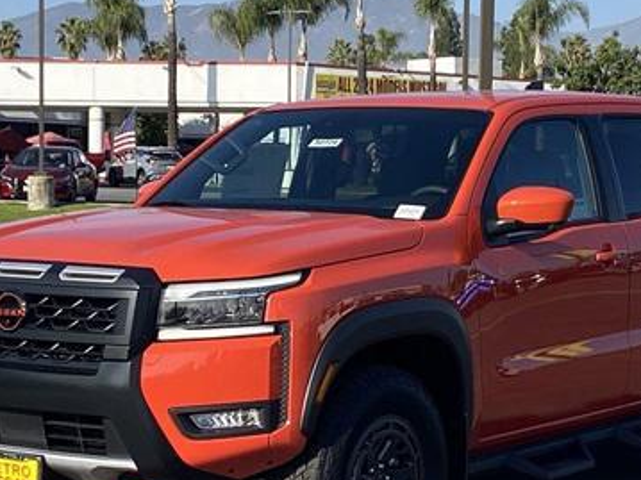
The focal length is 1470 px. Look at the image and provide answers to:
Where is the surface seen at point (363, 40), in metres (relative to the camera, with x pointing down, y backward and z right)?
(-8.42, -62.12, 1.81)

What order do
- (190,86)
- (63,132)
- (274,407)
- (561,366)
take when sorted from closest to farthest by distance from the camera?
(274,407) < (561,366) < (190,86) < (63,132)

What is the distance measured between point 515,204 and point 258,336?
1.31 metres

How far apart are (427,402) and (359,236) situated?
706 millimetres

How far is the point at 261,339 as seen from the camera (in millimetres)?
5089

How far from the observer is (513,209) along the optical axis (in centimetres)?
584

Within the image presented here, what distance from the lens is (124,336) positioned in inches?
202

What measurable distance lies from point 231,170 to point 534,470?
192 cm

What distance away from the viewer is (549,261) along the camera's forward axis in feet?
20.4

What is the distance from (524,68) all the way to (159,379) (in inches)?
2946

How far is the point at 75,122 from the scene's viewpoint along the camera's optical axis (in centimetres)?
7950

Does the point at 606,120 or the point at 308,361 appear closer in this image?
the point at 308,361

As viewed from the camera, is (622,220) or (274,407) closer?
(274,407)

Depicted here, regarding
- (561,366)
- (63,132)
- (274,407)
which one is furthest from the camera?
(63,132)

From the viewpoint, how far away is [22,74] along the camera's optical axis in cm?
6321

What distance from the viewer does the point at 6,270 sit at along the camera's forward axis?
541cm

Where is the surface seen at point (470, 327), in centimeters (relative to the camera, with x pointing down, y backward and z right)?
(35, -581, 59)

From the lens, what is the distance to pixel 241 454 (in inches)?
201

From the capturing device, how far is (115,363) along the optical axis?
5.13 m

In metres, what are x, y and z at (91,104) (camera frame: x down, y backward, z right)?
(-5.85, -63.97, -9.85)

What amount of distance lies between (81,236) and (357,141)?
1.47 metres

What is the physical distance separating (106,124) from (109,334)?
62133 millimetres

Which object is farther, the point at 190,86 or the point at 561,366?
the point at 190,86
